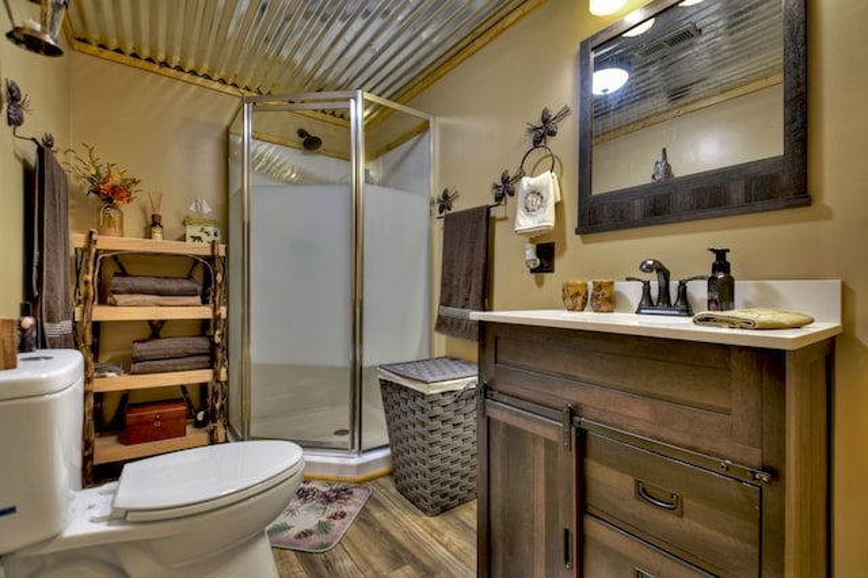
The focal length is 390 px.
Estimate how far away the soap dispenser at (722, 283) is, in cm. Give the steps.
Edges: (720, 248), (720, 310)
Physical size ≈ 17.6 cm
Apparent size = 310 - 248 = 62 px
Depth = focal length · physical size / apparent size = 390 · 17.6 / 62 = 110.7 cm
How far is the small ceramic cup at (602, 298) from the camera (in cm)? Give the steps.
Edges: (603, 280), (603, 313)
Physical size ≈ 11.7 cm
Apparent size = 313 - 280 = 33 px
Depth = focal length · physical size / apparent size = 390 · 11.7 / 33 = 138.3 cm
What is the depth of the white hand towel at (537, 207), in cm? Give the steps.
Edges: (537, 175), (537, 234)
Physical size ≈ 25.7 cm
Apparent size = 234 - 175 = 59 px
Depth = focal length · physical size / apparent size = 390 · 25.7 / 59 = 169.9 cm
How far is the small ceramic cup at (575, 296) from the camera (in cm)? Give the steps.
Edges: (575, 281), (575, 311)
Physical size ≈ 11.6 cm
Apparent size = 311 - 281 = 30 px
Depth = focal length · physical size / apparent size = 390 · 11.6 / 30 = 150.8 cm
